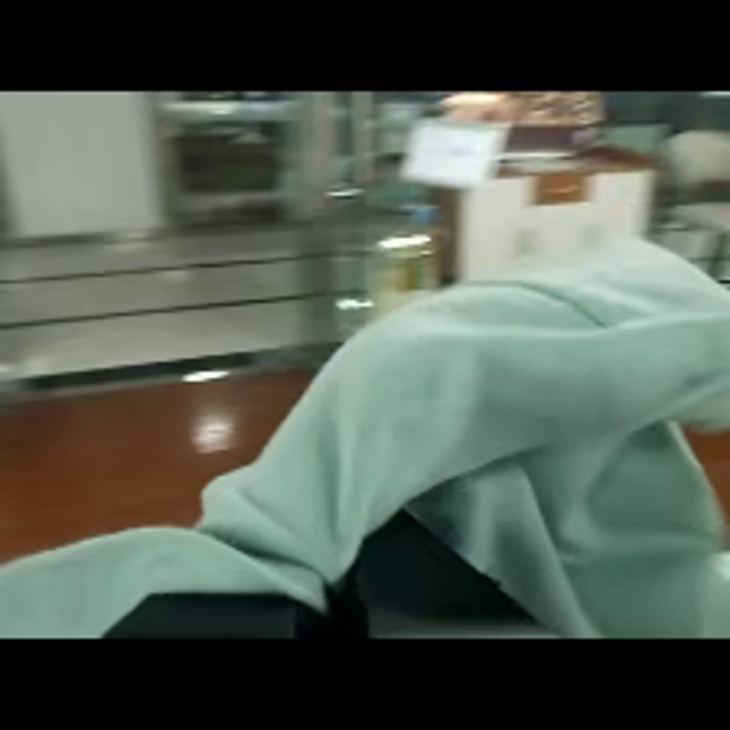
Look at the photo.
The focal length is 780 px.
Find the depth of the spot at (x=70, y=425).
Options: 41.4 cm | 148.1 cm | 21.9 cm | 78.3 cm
148.1 cm
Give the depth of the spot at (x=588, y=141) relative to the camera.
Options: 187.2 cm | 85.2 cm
187.2 cm
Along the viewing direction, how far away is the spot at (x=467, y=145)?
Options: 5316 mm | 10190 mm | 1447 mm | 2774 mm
1447 mm
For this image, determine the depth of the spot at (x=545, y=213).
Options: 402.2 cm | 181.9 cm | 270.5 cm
181.9 cm
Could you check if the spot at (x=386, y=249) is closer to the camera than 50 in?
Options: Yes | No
No
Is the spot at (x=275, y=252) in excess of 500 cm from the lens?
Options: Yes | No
No
